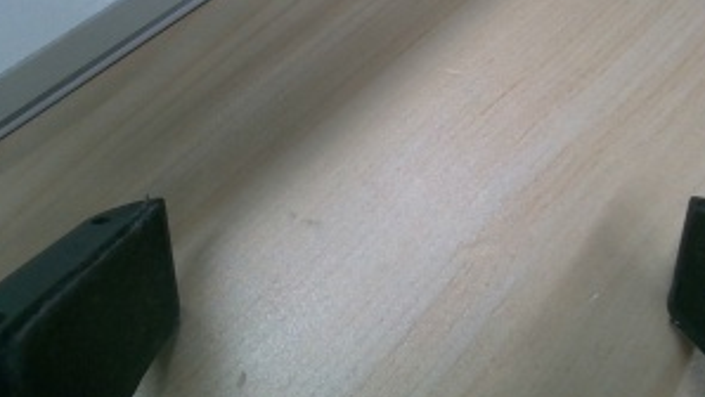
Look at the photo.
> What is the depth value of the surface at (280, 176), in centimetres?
Approximately 11.0 centimetres.
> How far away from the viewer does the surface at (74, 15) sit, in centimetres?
Approximately 12.2 centimetres.
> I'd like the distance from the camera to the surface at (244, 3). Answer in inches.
Approximately 5.2 inches.
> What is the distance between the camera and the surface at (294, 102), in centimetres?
Approximately 11.8 centimetres.
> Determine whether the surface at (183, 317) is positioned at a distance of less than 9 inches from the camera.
Yes.
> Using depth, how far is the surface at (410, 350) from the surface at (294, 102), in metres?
Approximately 0.060 metres.
